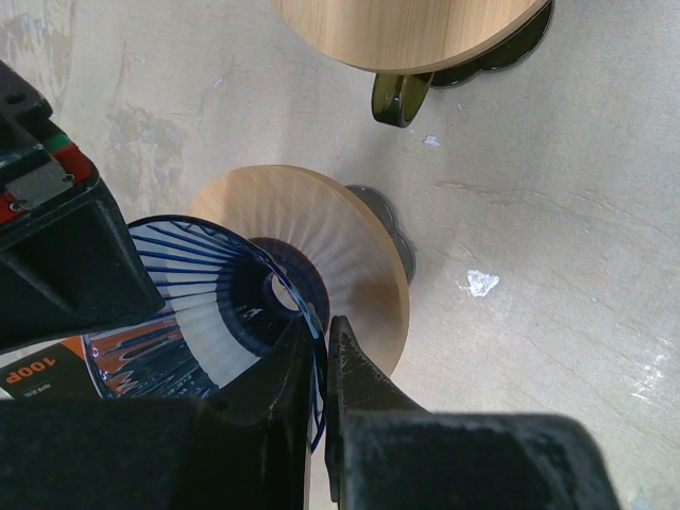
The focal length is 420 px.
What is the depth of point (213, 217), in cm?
17.9
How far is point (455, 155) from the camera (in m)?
0.226
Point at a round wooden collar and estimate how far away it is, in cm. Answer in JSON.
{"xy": [295, 206], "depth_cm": 16.3}
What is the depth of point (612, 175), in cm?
20.0
